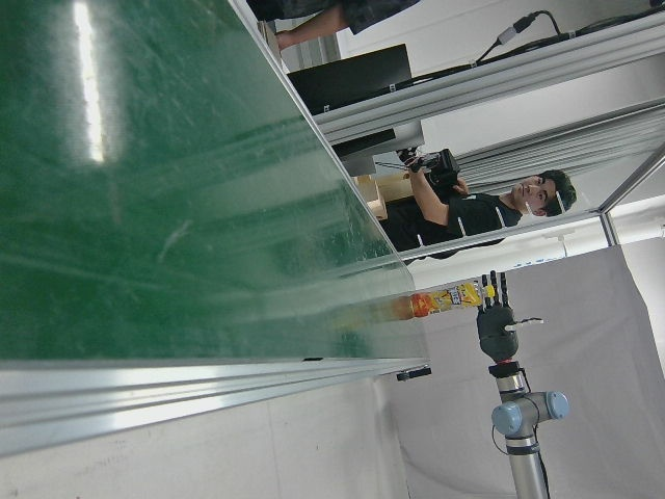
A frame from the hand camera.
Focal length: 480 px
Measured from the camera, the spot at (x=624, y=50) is seven hundred nine millimetres away.
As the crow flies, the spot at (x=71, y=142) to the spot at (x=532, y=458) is one thousand three hundred fifty-two millimetres.
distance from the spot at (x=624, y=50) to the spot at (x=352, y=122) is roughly four hundred seventeen millimetres
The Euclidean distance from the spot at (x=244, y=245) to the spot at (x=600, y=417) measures one thousand seven hundred fifty-five millimetres.
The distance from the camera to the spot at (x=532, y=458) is one thousand two hundred twenty-three millimetres.
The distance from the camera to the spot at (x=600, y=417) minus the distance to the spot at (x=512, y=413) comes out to three hundred seventy-six millimetres.
